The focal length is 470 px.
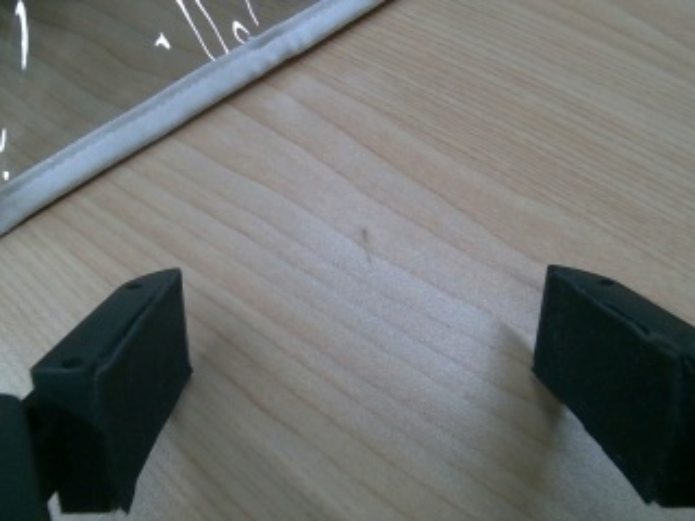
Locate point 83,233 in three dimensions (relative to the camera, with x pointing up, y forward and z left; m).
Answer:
(0.007, 0.119, 0.069)

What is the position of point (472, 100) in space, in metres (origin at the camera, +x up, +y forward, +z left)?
(0.049, 0.148, -0.038)

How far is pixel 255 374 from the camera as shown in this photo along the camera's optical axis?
10.3 centimetres

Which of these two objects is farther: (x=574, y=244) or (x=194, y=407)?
(x=574, y=244)

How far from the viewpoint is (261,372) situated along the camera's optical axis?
10.4 centimetres

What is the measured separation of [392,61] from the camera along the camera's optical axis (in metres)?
0.155

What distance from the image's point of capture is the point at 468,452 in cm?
9.8

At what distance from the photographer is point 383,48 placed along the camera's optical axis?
158 millimetres

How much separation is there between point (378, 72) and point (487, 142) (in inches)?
1.65

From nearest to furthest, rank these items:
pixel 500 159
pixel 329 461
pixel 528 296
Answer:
1. pixel 329 461
2. pixel 528 296
3. pixel 500 159

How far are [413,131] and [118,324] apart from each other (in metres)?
0.102

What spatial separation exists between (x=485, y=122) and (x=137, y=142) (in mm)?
102

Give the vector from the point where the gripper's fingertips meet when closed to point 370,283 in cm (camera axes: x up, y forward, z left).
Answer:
(0.1, 0.3, -0.3)

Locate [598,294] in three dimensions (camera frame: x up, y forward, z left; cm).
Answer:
(-0.5, 7.8, -4.0)

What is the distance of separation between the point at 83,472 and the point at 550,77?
0.162 m

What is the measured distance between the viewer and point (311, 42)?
153 mm

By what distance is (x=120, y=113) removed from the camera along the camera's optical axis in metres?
0.140

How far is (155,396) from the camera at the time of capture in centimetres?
7.3

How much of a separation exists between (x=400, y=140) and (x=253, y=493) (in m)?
0.100

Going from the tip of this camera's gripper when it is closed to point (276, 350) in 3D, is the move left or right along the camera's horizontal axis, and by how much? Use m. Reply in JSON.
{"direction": "left", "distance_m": 0.018}

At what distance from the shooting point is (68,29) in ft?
0.513

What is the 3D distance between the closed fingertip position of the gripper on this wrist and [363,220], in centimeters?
2.1

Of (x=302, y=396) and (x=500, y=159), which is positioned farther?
(x=500, y=159)

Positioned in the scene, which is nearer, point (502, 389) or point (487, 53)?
point (502, 389)

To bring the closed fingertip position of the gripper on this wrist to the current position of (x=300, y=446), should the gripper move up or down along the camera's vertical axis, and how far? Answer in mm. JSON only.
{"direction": "down", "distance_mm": 32}

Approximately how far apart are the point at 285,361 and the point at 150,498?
1.48 inches

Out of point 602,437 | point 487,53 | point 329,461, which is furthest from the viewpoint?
point 487,53
